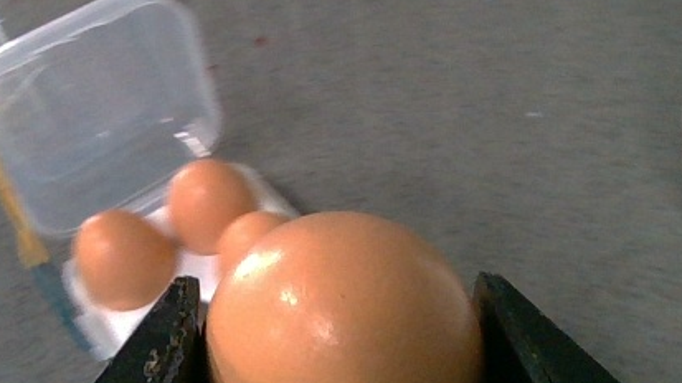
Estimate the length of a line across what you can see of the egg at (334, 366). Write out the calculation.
Real size: about 3.6 cm
Edge pixels: (207, 366), (481, 366)
Size in pixels = 481 - 207 = 274 px
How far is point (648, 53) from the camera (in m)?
0.382
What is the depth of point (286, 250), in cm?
8.9
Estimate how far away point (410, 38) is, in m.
0.444
